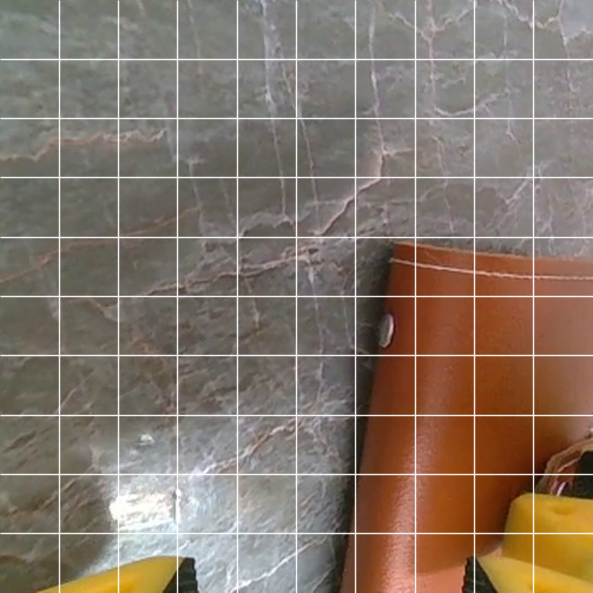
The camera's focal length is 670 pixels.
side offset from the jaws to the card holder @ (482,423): right: 0.03 meters
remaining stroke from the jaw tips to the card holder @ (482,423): 0.04 meters
